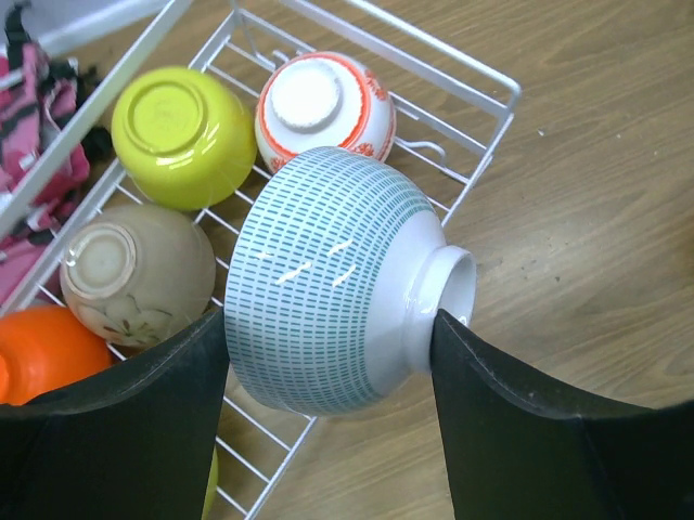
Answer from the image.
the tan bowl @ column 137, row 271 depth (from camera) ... 0.28 meters
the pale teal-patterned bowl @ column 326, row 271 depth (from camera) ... 0.13 meters
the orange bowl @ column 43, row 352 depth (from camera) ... 0.29 meters
